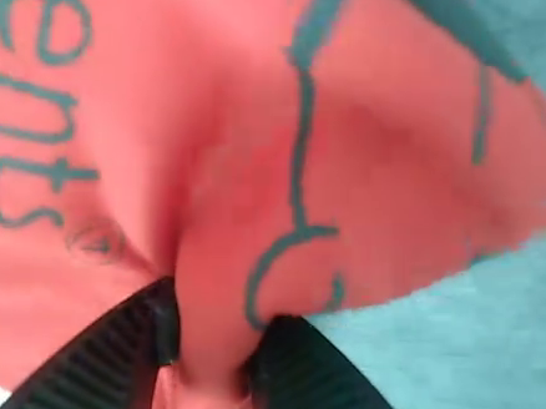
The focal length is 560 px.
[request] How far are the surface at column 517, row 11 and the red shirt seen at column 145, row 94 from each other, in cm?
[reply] approx 6cm
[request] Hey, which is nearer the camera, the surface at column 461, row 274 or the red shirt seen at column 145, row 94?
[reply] The red shirt seen at column 145, row 94, I think.
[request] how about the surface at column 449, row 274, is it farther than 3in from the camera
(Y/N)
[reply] Y
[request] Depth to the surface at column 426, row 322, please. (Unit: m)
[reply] 0.15m from the camera.
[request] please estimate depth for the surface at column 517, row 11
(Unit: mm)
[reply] Maybe 95mm.
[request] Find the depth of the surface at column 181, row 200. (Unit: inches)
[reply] The camera is 5in from the surface at column 181, row 200.
